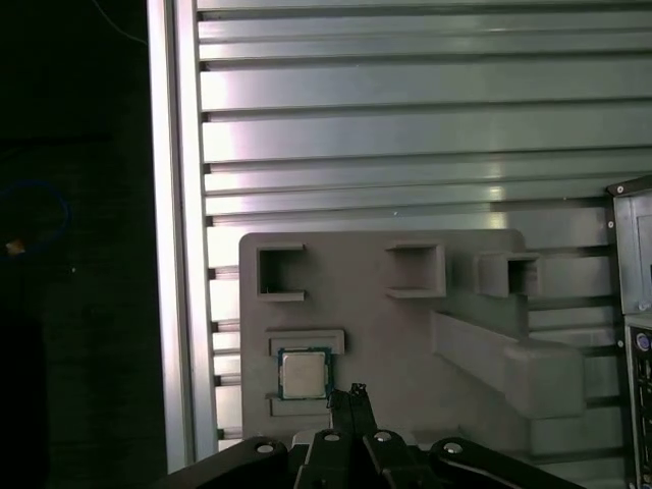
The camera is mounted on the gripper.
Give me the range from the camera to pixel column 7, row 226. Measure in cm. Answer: About 111.0 cm
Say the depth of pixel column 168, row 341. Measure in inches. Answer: About 11.8 in
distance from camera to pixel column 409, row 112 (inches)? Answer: About 12.4 in
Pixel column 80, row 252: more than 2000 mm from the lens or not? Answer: No
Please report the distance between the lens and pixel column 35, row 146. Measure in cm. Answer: About 112.1 cm
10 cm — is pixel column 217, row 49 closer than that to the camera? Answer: No
